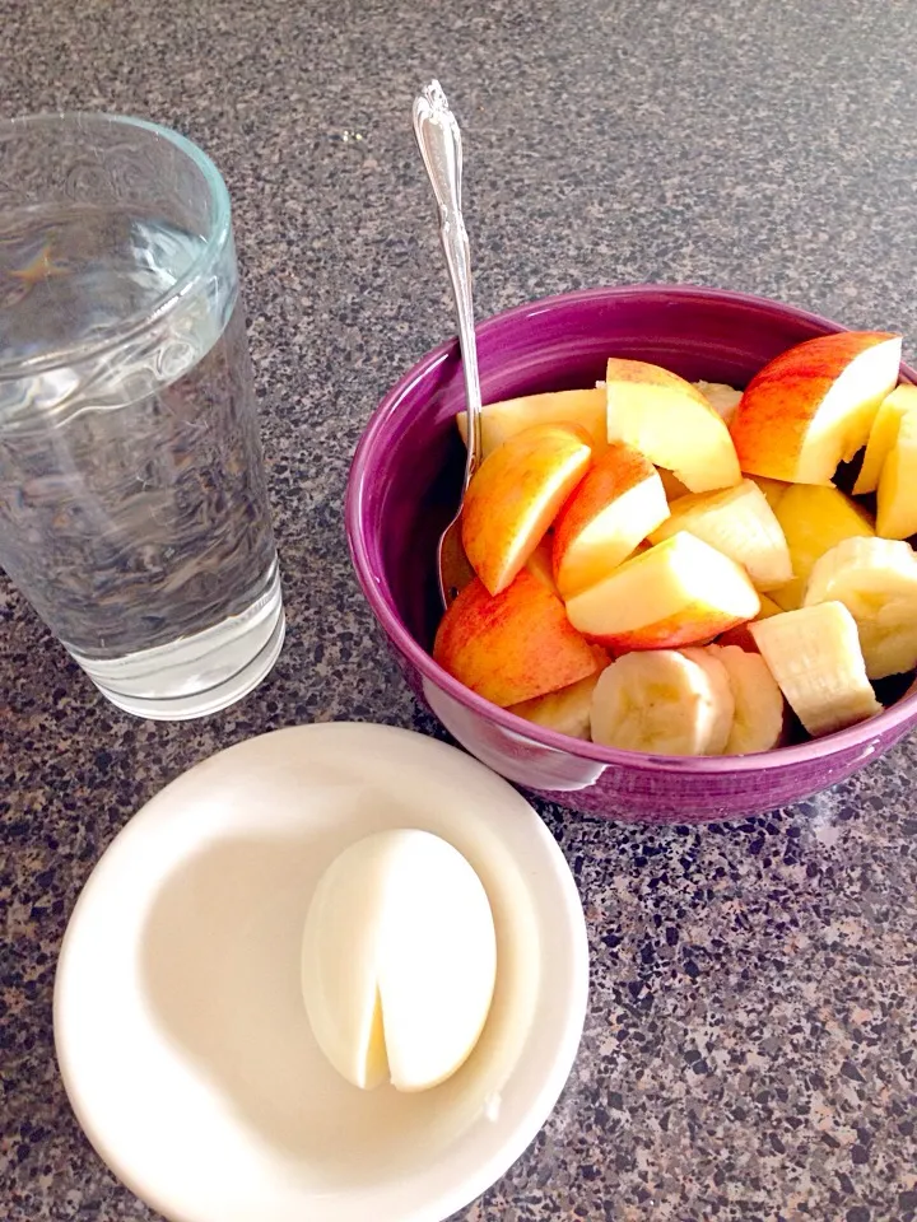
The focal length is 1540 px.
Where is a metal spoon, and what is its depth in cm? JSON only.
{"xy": [460, 275], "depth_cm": 39.6}
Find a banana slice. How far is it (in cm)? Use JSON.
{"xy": [660, 705], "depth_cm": 35.3}
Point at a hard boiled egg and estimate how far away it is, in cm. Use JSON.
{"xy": [399, 961], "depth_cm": 33.7}
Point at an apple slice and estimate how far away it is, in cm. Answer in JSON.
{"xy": [666, 597], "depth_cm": 35.2}
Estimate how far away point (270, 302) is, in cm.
51.2
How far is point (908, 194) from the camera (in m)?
0.55
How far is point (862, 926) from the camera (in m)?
0.38
